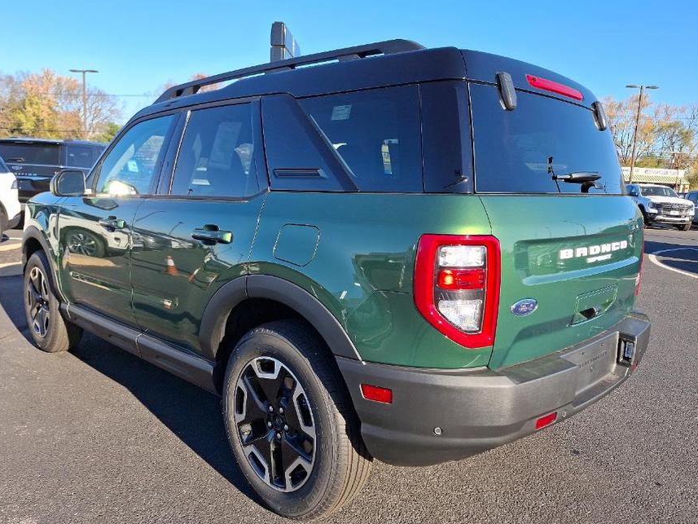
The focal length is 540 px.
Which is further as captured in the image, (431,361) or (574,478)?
(574,478)

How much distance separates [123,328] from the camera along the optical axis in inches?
132

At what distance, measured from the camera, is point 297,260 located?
2.20 m

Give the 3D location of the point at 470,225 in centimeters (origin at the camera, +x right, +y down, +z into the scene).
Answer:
(42, -13, 187)

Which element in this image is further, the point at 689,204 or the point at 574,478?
the point at 689,204

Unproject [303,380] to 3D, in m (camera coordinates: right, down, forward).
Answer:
(-0.19, 0.49, 2.23)

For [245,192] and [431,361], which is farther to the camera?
[245,192]

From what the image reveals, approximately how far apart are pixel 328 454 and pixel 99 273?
2.17m

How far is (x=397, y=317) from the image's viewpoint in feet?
6.34

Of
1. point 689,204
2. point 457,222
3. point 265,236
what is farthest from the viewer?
point 689,204

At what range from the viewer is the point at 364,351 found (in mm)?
2020

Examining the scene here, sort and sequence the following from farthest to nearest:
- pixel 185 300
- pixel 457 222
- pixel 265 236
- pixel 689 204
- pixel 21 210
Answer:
pixel 689 204
pixel 21 210
pixel 185 300
pixel 265 236
pixel 457 222

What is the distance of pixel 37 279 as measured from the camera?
4.49 m

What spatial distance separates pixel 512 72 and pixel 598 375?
139 centimetres

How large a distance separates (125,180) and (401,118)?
2164 millimetres

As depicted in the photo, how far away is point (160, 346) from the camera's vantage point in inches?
120

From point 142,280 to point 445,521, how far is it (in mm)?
2058

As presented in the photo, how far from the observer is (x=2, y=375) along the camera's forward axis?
4002 millimetres

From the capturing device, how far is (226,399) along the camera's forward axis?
2630 millimetres

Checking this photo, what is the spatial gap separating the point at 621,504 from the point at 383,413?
1405 mm

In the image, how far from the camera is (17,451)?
292 centimetres

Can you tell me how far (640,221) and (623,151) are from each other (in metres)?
64.7

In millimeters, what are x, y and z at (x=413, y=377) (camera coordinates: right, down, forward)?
(231, 416, 1929)
